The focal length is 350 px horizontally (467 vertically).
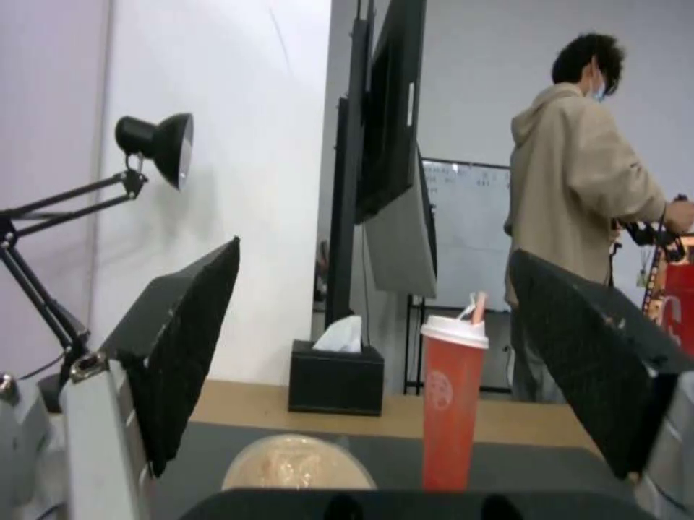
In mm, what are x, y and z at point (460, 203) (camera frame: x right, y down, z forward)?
(930, -340, 2771)

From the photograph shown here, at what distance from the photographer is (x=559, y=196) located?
123.9cm

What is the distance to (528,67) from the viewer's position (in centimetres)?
305.2

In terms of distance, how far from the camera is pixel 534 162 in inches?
51.43

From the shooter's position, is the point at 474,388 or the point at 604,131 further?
the point at 604,131

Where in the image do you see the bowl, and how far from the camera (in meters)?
[297, 462], 0.418 meters

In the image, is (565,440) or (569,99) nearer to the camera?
(565,440)

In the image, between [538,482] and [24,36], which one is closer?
[538,482]

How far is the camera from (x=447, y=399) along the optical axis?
0.441 metres

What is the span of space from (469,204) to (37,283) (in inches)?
105.27

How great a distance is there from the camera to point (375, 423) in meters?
0.700

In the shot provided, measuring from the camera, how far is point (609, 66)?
132.7 centimetres

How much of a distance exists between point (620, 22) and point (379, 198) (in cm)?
350.2

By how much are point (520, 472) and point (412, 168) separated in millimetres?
550

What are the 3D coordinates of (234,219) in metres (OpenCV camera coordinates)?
(-0.273, -0.075, 0.870)

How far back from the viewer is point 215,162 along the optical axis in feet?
2.852

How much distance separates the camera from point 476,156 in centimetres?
301.0

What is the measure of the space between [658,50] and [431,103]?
2.120 m
